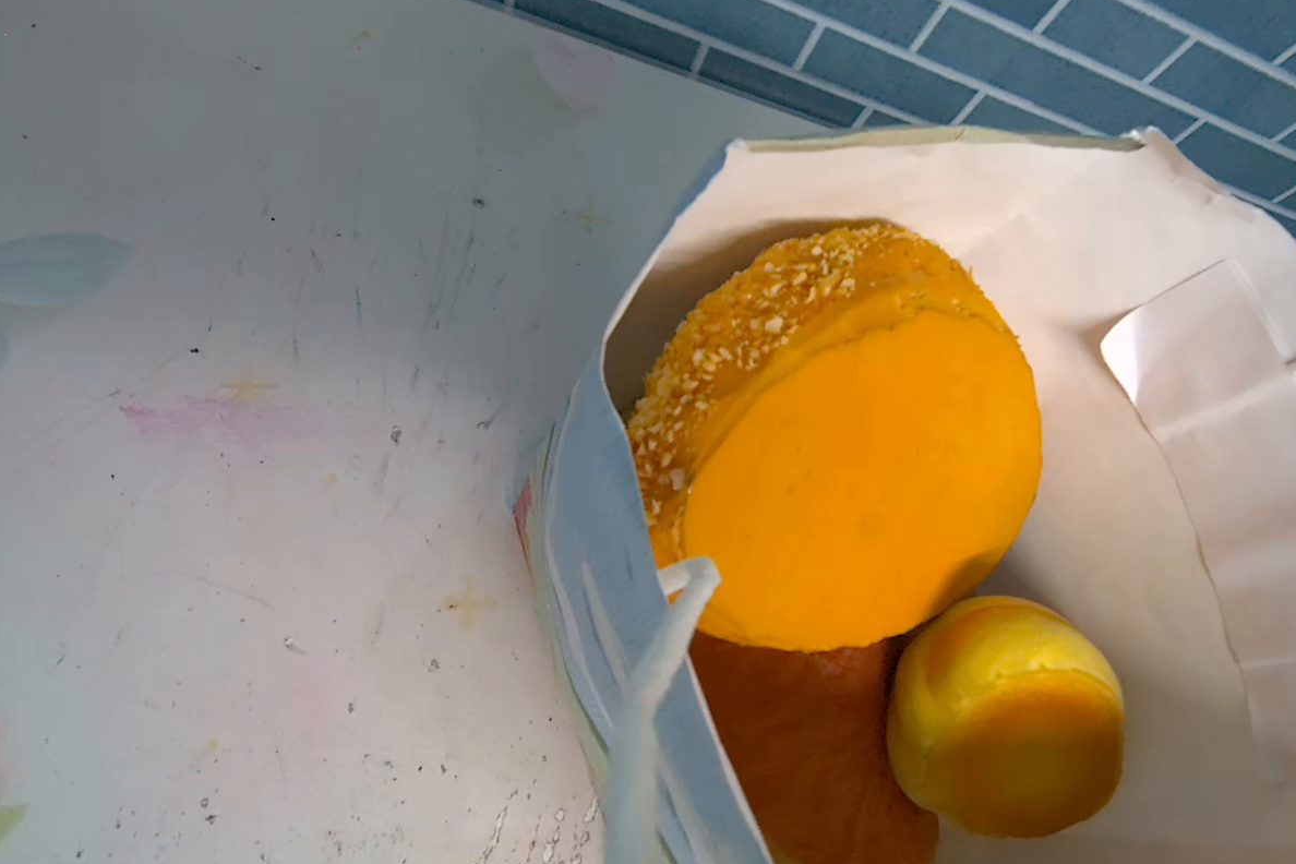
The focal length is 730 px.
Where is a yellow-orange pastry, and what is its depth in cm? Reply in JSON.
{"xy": [834, 431], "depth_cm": 14.0}
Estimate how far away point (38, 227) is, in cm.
33.1
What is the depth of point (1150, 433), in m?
0.185
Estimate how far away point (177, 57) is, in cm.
37.2
